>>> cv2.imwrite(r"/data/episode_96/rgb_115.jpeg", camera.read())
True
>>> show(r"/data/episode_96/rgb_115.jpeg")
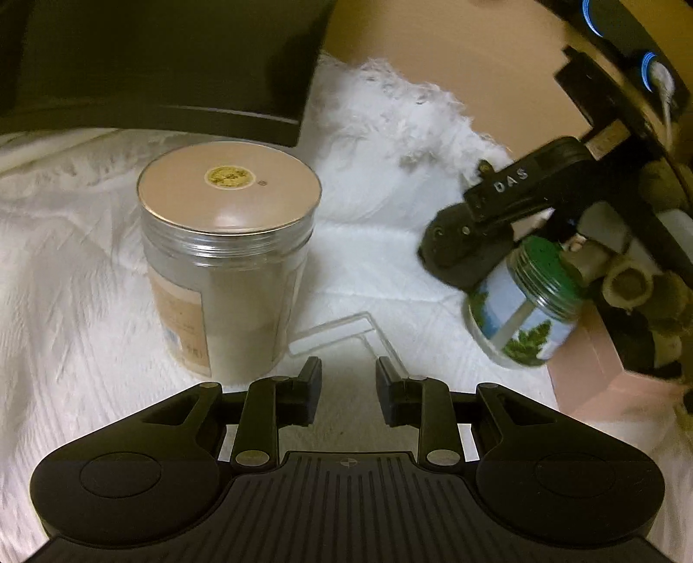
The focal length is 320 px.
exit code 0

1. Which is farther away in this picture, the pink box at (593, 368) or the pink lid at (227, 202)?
The pink box
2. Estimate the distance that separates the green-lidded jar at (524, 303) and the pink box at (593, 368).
7.9 cm
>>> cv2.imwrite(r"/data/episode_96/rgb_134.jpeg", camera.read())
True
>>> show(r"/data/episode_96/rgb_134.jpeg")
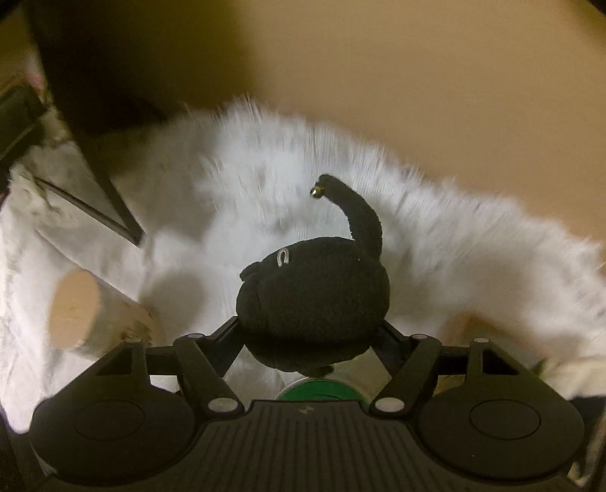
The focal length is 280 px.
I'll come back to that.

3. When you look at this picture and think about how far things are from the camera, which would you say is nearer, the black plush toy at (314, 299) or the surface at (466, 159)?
The black plush toy at (314, 299)
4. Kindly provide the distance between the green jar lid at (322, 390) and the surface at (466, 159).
18.6 cm
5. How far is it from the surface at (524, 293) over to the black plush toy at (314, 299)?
20.3 cm
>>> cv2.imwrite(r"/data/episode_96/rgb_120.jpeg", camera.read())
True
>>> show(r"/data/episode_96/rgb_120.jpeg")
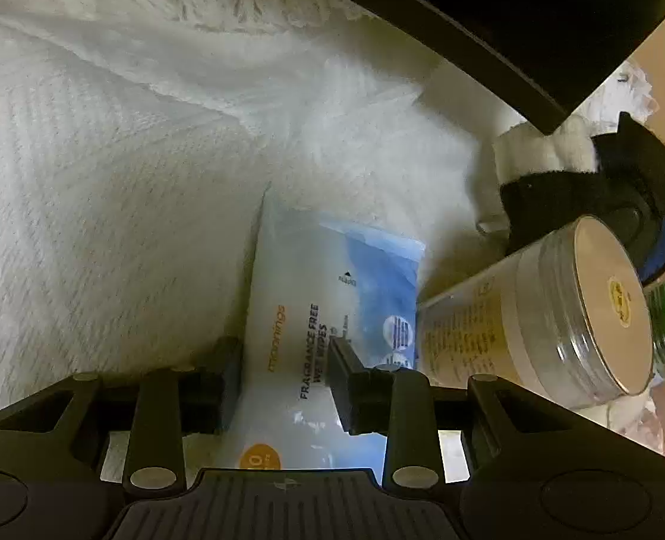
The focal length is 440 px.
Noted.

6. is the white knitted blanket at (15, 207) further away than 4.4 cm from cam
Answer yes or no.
Yes
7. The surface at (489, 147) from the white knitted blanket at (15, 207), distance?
27.1 cm
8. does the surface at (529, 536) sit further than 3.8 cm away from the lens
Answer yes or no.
Yes
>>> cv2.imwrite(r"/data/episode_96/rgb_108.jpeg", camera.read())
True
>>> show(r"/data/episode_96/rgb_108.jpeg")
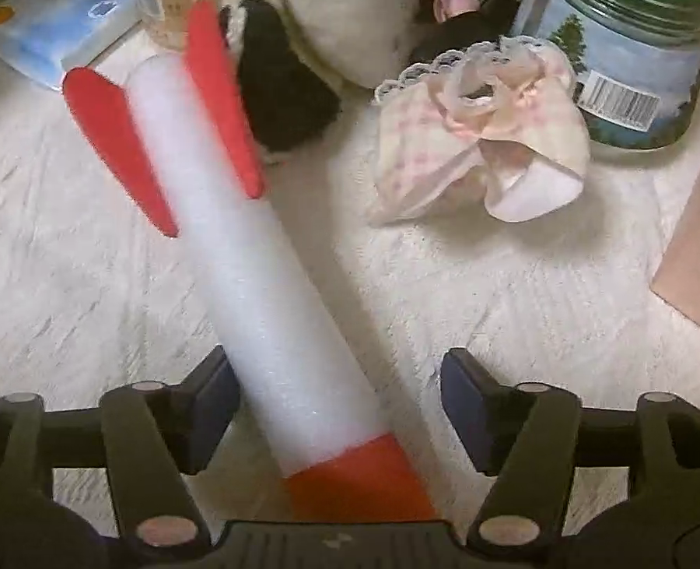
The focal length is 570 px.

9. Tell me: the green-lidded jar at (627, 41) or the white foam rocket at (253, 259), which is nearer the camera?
The white foam rocket
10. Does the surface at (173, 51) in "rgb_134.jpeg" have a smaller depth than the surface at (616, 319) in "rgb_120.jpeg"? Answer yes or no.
No
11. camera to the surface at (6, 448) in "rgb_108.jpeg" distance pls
7.7 cm
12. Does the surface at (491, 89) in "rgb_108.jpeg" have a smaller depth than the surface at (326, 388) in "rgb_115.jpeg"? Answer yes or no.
Yes
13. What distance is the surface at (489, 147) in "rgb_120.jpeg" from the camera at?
27.7 cm
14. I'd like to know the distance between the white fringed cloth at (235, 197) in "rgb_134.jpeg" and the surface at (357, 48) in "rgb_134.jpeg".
15.1 cm
